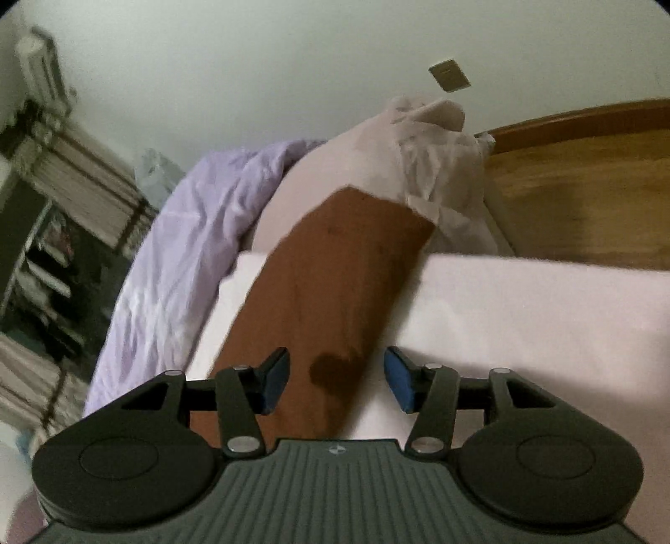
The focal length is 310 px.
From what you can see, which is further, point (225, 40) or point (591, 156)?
point (225, 40)

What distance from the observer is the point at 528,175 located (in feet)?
2.615

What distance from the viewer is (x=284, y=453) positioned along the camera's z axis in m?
0.054

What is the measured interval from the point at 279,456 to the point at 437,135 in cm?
35.3

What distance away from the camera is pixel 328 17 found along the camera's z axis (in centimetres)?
63.2

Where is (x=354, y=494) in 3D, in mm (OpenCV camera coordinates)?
(3, 36, 43)

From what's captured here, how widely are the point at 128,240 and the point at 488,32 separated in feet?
8.262

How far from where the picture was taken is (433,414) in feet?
0.219

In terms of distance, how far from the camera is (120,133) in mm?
1693

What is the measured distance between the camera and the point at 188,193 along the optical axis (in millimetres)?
649

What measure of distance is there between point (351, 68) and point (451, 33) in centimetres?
33.2

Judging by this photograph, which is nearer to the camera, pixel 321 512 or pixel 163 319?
pixel 321 512

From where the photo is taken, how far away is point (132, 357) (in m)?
0.477

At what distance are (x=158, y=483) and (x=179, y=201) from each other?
72.9 cm

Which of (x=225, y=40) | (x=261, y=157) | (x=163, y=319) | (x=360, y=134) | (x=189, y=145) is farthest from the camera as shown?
(x=189, y=145)

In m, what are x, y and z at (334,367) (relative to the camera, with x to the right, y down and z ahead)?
(-0.001, 0.046, 0.157)

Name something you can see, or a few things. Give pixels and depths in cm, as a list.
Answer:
- bed (176,259): 52.6 cm
- wooden board (586,188): 62.4 cm

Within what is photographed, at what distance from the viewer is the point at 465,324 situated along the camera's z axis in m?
0.124
